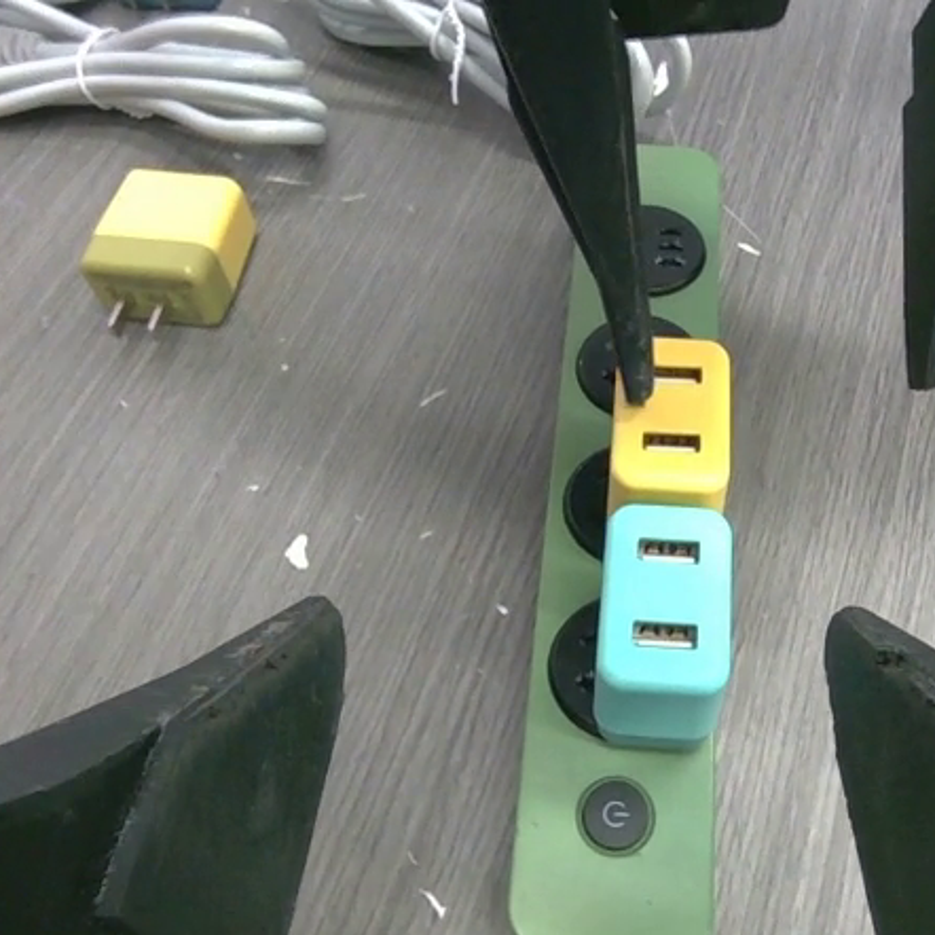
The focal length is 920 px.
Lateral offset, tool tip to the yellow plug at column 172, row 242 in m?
0.131 metres left
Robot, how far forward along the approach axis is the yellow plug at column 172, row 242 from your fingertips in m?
0.167 metres
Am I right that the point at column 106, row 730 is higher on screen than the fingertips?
no
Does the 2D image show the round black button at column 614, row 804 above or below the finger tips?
below
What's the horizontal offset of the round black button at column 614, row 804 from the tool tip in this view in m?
0.006 metres right
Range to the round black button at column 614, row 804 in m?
0.206 metres
